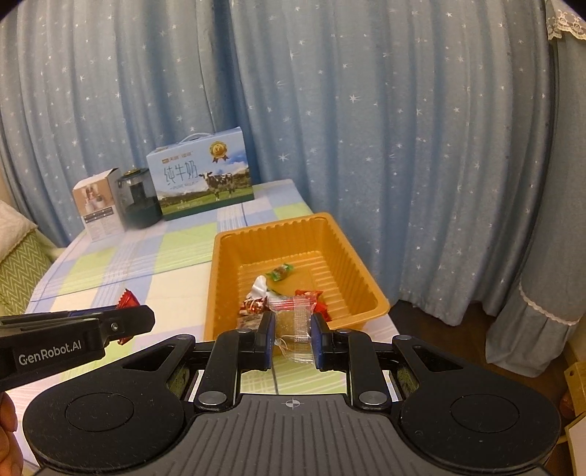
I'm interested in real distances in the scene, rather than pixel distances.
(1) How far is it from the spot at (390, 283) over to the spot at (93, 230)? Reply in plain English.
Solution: Approximately 121.0 cm.
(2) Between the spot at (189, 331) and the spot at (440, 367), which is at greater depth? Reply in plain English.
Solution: The spot at (189, 331), I'd say.
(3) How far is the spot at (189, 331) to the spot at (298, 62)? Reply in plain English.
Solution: They're about 80.5 cm apart.
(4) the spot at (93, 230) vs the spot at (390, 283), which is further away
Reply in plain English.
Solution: Farther: the spot at (390, 283)
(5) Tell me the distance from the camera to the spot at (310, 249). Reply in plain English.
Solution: I'd say 52.1 cm.
